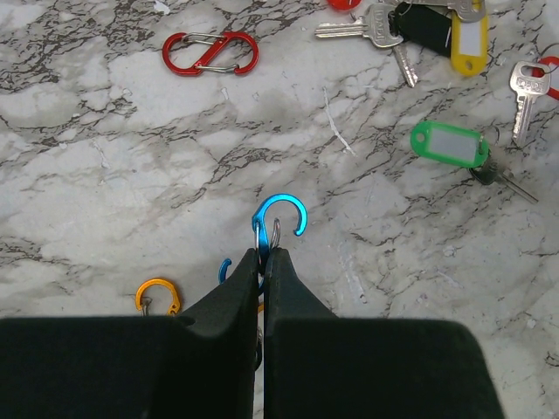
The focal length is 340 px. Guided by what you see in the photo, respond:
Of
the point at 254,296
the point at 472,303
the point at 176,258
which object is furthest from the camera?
the point at 472,303

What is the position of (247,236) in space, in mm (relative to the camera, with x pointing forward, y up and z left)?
(191, -12, 20)

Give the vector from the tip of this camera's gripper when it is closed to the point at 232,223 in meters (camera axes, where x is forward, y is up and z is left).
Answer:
(0.041, 0.014, 0.020)

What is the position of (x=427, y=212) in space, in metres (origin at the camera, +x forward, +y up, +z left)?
(0.205, 0.001, -0.087)

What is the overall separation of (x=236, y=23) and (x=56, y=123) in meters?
0.111

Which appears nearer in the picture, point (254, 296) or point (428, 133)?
point (254, 296)

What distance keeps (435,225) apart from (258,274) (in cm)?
13.6

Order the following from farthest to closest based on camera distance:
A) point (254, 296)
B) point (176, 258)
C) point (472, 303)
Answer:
1. point (472, 303)
2. point (176, 258)
3. point (254, 296)

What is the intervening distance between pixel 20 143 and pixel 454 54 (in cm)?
24.6

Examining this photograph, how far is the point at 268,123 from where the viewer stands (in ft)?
0.631

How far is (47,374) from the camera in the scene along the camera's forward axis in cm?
3.0

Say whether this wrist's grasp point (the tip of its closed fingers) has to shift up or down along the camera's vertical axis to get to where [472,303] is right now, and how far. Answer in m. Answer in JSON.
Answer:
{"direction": "down", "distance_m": 0.037}

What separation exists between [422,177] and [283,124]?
3.50 inches

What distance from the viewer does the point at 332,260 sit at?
0.198 meters

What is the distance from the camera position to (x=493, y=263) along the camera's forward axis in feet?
0.693

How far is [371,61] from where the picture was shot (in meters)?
0.200

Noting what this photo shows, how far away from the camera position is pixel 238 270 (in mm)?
115

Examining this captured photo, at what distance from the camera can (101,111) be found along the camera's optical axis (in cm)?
18.1

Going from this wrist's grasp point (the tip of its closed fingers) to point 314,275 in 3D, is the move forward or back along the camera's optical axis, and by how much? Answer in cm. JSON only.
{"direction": "forward", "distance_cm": 4.7}

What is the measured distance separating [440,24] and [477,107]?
5.4 centimetres

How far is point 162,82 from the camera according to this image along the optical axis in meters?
0.185

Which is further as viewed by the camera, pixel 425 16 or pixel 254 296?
pixel 425 16

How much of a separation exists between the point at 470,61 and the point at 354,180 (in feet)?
0.330

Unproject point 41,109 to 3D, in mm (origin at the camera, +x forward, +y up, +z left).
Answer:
(177, 55, 126)

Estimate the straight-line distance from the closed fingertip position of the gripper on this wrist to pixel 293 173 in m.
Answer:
0.063

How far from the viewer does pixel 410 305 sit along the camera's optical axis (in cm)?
20.4
